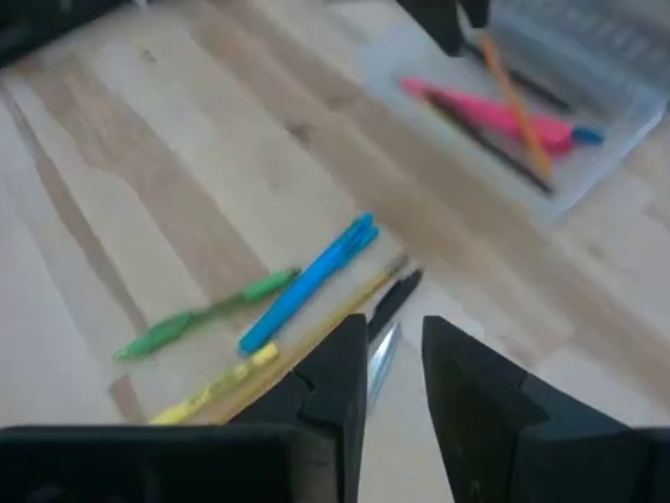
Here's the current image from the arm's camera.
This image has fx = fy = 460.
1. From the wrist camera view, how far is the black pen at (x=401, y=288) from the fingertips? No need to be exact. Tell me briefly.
About 211 millimeters.
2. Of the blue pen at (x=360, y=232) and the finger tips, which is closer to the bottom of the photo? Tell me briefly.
The finger tips are nearer the bottom of the photo than the blue pen at (x=360, y=232).
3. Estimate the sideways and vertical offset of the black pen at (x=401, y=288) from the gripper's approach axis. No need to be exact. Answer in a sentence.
It's 25 millimeters right and 79 millimeters down.
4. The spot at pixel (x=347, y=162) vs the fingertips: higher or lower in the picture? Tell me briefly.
The spot at pixel (x=347, y=162) is higher in the picture.
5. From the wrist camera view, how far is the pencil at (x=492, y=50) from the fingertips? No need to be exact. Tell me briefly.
About 363 millimeters.
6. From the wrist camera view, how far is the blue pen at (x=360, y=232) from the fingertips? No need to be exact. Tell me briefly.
About 229 millimeters.
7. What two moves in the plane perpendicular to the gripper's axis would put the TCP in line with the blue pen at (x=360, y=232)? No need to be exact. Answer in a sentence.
The gripper should go 3 millimeters left and 47 millimeters down.
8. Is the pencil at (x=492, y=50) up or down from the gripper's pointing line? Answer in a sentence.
In the tool frame, pointing straight at the pencil at (x=492, y=50) requires the gripper to move up.
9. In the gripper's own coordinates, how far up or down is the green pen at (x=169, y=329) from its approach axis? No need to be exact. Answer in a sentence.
You'd move 104 millimeters down.
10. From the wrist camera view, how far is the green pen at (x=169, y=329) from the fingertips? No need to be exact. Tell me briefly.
About 250 millimeters.
